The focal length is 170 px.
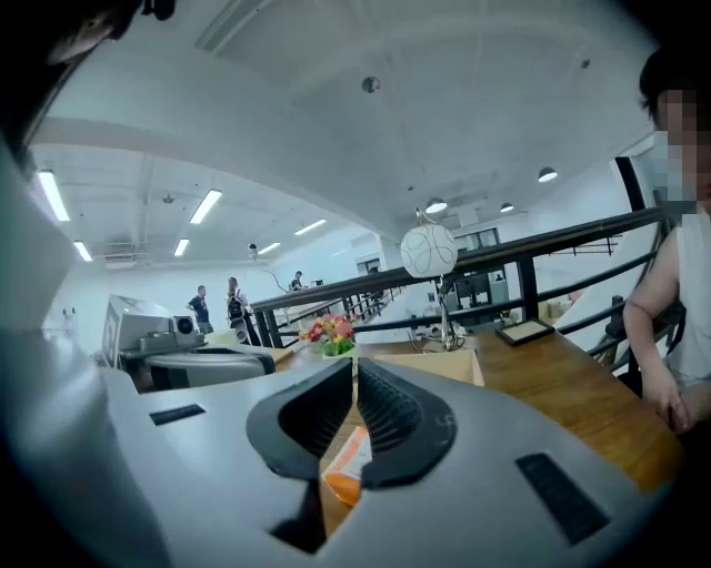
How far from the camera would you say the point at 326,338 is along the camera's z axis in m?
0.433

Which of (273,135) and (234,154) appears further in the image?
(273,135)

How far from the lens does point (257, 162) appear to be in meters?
1.313

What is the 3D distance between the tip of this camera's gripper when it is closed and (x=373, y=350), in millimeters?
523

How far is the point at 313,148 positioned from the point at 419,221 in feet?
8.245

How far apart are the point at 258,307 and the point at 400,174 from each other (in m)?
3.869

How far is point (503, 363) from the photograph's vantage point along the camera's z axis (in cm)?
28.9

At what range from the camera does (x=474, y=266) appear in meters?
0.513

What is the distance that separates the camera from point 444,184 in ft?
12.890

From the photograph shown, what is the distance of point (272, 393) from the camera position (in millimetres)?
57

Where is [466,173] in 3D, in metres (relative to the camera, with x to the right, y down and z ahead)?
(2.932, -2.810, 3.538)

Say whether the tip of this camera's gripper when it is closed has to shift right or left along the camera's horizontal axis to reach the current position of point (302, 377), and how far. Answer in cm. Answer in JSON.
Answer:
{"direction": "left", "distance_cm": 2.0}

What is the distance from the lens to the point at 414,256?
1.075 feet

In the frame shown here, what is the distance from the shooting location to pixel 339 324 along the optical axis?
43.5cm

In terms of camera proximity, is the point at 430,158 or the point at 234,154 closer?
the point at 234,154

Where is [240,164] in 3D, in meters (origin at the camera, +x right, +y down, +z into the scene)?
(-1.042, -1.042, 1.168)

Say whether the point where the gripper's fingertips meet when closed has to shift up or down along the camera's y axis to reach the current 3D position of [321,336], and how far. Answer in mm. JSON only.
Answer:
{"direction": "down", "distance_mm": 101}

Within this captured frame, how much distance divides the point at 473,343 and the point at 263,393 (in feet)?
1.799

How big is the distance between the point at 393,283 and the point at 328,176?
2376 mm

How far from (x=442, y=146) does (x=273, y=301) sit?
13.336ft

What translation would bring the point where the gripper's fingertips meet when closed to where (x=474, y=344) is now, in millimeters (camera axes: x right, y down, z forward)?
(354, 137, 302)

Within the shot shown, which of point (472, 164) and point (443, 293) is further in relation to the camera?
point (472, 164)

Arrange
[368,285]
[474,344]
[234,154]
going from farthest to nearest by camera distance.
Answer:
[234,154] > [368,285] > [474,344]

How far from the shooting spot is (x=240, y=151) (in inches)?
44.67

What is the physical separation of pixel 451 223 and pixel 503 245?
597.8cm

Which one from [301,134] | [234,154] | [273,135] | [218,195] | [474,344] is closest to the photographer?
[474,344]

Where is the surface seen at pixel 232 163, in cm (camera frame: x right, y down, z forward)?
(-107.7, -101.8, 110.1)
